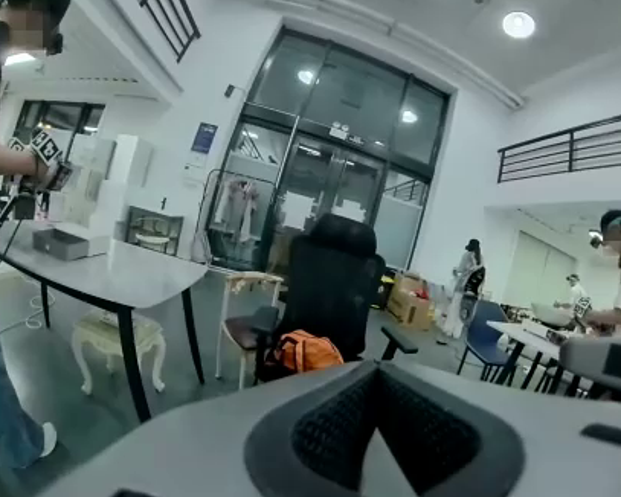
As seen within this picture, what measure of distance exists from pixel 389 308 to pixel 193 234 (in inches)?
127.22

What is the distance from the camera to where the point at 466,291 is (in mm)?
2675

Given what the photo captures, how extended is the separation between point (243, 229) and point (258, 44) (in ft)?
9.931

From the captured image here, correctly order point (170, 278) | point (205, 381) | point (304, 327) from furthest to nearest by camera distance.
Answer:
point (205, 381)
point (304, 327)
point (170, 278)

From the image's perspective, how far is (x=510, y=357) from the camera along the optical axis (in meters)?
0.994

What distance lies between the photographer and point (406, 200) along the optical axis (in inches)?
150.22

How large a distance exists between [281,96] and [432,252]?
3.717 meters

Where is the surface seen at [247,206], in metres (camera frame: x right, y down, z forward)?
(-0.879, -0.577, 3.260)

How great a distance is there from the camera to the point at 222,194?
3231 mm

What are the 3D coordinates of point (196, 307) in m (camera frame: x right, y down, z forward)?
(-1.194, 0.593, 2.346)

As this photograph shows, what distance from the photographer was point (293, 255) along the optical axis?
3.812 feet

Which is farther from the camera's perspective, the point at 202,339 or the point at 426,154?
the point at 426,154

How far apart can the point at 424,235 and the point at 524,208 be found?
6.401 feet

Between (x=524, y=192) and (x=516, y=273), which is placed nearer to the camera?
(x=524, y=192)

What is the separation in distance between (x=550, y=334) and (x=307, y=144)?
151.43 inches

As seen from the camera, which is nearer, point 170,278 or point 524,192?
point 170,278

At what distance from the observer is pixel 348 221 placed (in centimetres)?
119.7

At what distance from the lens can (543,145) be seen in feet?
7.905

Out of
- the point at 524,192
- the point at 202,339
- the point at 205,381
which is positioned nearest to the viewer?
the point at 205,381

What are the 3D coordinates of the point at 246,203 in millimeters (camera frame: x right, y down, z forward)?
(-900, -618, 3251)

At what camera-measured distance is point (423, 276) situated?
352.5 centimetres

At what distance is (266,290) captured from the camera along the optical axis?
346.5cm

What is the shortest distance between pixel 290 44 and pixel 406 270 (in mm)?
4703
